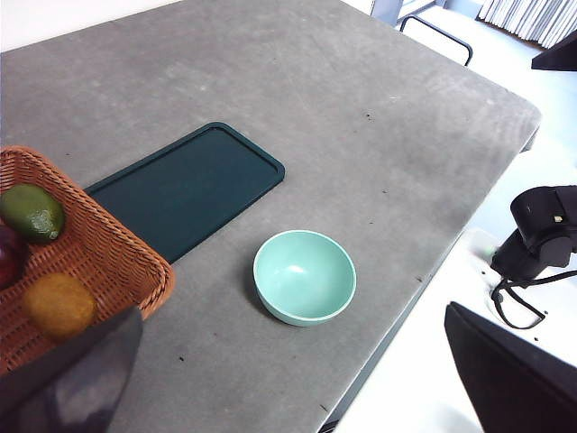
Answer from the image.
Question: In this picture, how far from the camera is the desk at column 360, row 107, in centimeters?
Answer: 79.5

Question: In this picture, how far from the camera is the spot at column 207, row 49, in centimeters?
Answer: 83.2

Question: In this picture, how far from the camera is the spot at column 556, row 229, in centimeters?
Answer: 48.3

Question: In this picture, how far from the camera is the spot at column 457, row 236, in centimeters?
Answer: 62.3

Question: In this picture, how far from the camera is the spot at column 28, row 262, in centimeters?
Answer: 46.5

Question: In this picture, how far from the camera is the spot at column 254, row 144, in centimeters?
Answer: 66.2

